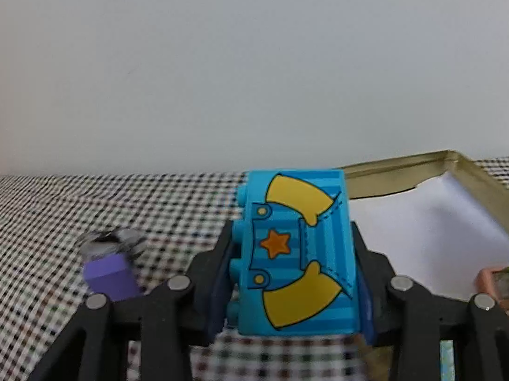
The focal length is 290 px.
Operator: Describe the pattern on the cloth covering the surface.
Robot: dark and white checks
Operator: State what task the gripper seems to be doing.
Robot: picking up a toy block
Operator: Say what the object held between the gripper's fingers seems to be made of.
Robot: plastic
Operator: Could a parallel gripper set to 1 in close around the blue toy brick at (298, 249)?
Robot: No
